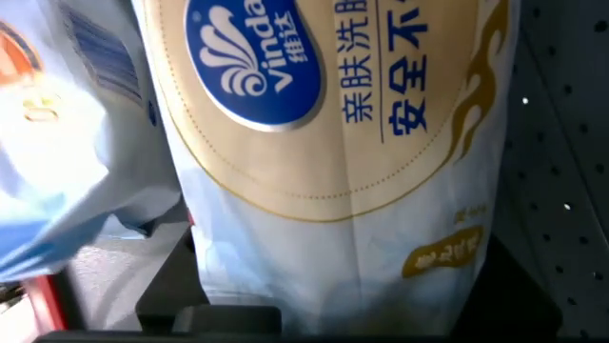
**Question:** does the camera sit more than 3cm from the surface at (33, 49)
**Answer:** yes

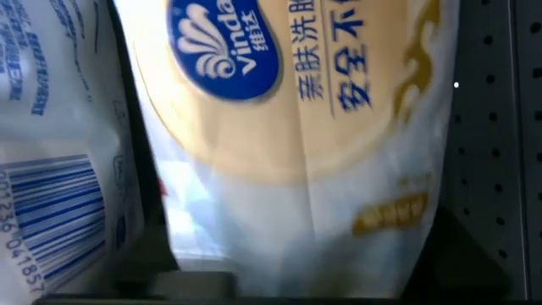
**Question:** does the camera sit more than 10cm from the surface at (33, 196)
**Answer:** no

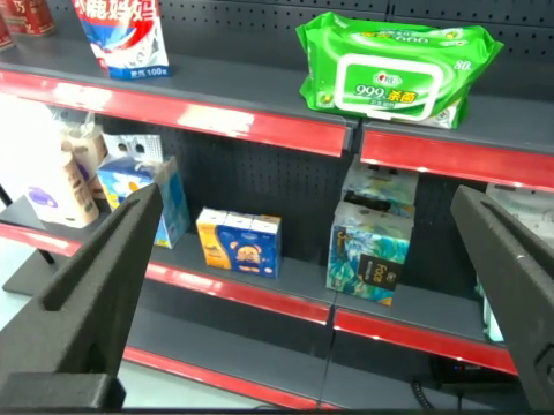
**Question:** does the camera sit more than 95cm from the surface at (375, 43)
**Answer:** no

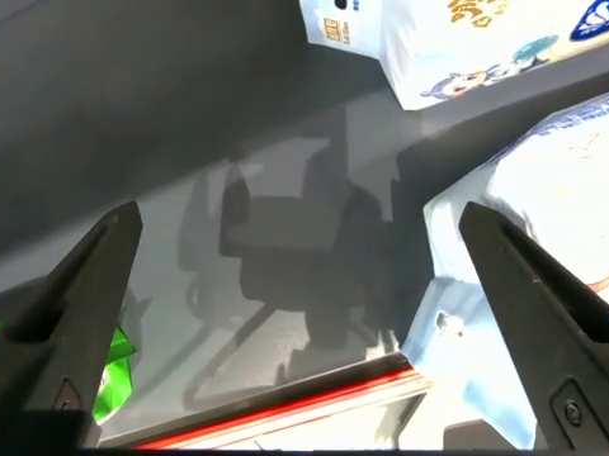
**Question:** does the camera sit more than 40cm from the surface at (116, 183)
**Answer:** no

